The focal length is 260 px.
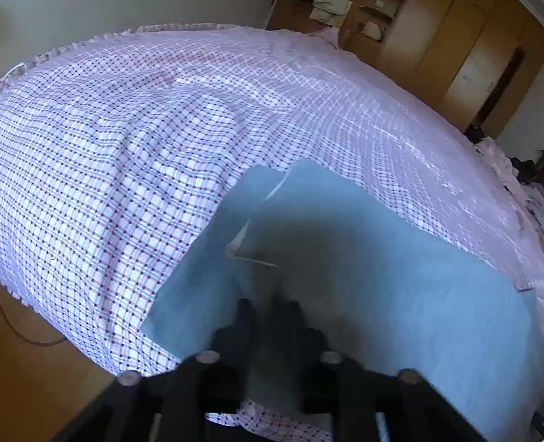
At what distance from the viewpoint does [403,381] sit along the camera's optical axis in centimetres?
5.9

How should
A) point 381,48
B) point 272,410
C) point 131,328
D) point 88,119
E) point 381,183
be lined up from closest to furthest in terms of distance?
point 272,410 < point 131,328 < point 88,119 < point 381,183 < point 381,48

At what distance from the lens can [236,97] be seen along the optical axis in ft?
0.86

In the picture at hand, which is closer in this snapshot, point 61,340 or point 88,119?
point 88,119

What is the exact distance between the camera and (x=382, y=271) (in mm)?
163

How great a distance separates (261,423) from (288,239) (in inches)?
4.27

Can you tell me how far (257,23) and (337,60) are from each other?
2.82 m

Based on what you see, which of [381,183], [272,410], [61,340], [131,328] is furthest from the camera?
[61,340]

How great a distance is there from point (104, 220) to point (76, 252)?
0.099 feet

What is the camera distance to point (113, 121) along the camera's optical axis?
0.557 feet

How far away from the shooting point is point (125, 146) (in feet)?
0.53

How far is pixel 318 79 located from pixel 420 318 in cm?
42.2

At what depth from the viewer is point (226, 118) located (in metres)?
0.21

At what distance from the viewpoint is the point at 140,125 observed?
0.17m

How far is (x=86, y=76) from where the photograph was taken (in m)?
0.21

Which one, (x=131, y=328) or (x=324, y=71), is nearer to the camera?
(x=131, y=328)

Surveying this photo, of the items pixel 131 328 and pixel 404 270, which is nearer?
pixel 131 328

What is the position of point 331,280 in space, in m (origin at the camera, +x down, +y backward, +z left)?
(0.035, -0.149, -0.036)

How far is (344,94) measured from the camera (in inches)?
15.93

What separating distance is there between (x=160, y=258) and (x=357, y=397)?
0.442ft

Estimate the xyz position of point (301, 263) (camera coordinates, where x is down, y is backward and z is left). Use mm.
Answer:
(25, -149, -18)

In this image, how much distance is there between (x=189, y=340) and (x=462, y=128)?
3.21m

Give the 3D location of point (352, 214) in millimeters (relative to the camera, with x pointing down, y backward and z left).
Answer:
(-5, -183, -59)
